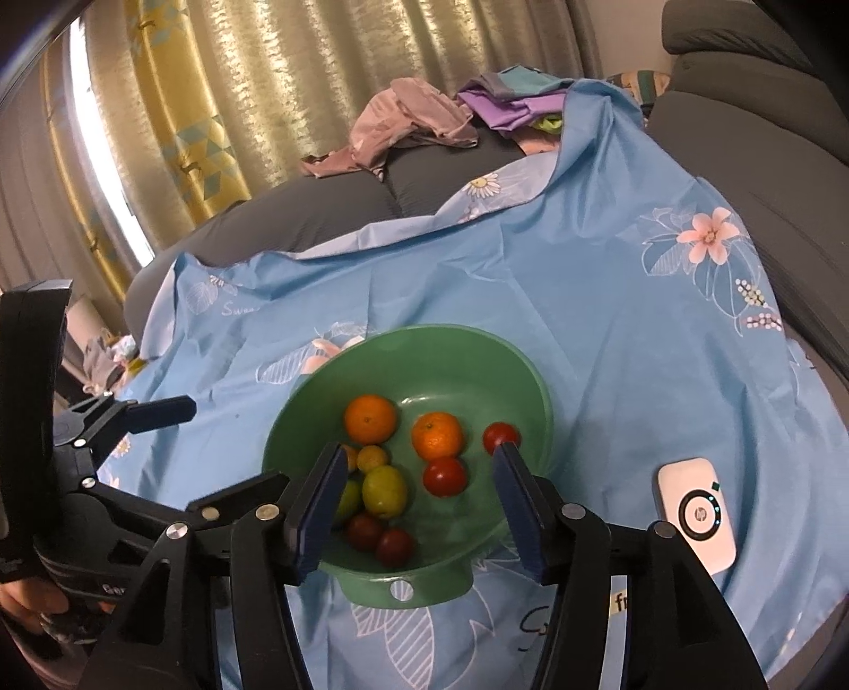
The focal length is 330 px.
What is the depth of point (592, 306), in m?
0.360
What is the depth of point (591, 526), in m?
0.062
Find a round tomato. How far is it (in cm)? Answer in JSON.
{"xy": [396, 544], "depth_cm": 20.0}
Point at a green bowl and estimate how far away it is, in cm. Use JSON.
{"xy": [464, 372], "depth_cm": 27.7}
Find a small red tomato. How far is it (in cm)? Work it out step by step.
Position in the image: (443, 477)
Edge pixels: (422, 481), (466, 473)
Apparent size = sqrt((466 - 422)**2 + (481 - 473)**2) = 45 px
Real size ~ 3.3 cm
Distance = focal length * real size / apparent size = 330 * 3.3 / 45 = 24.2 cm
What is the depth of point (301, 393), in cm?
26.3
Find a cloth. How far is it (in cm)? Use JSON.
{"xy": [411, 113], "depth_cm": 48.0}
